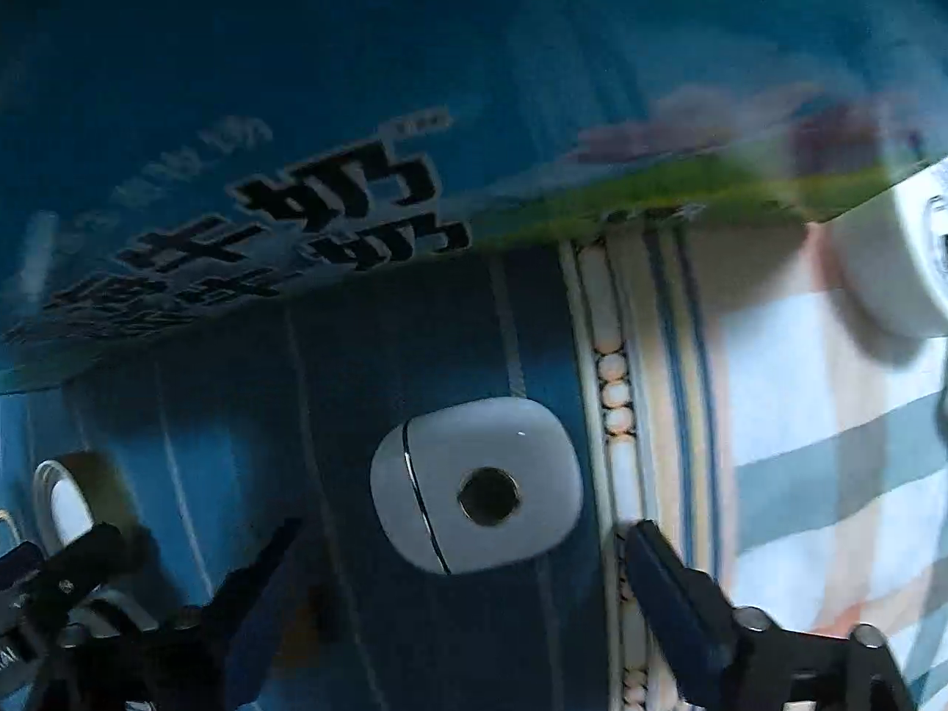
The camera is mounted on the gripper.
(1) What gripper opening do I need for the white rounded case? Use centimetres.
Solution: Width-wise, the white rounded case comes in at 5.5 cm.
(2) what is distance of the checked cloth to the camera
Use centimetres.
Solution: The camera sees the checked cloth at a depth of 9.6 cm.
